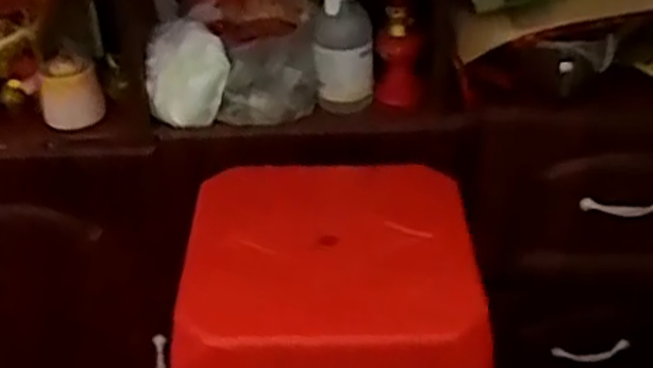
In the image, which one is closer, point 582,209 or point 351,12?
point 351,12

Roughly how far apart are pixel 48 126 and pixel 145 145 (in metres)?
0.13

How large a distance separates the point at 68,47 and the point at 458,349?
62.4 centimetres

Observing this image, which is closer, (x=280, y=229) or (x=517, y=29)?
(x=280, y=229)

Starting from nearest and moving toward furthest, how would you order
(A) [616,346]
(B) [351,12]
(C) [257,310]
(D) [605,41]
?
1. (C) [257,310]
2. (B) [351,12]
3. (D) [605,41]
4. (A) [616,346]

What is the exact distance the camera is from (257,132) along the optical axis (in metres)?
1.09

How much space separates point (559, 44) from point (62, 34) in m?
0.64

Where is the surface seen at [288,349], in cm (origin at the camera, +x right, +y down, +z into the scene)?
(-3.4, 14.7, 76.0)

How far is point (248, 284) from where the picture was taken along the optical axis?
2.793 ft

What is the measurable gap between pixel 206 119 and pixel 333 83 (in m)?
0.17

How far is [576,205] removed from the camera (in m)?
1.15

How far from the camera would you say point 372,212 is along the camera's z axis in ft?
2.87

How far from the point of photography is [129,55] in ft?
3.47

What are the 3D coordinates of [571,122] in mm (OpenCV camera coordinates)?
(329, -83, 1146)

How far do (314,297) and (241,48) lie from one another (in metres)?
0.36

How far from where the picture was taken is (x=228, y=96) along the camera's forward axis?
3.559ft

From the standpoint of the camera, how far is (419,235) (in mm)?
873

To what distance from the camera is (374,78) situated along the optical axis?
1.16m

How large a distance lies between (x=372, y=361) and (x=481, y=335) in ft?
0.36

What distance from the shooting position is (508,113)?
1.14 meters

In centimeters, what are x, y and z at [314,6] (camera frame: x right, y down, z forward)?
(-1.5, -22.4, 107.0)

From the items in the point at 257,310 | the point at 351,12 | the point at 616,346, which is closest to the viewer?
the point at 257,310
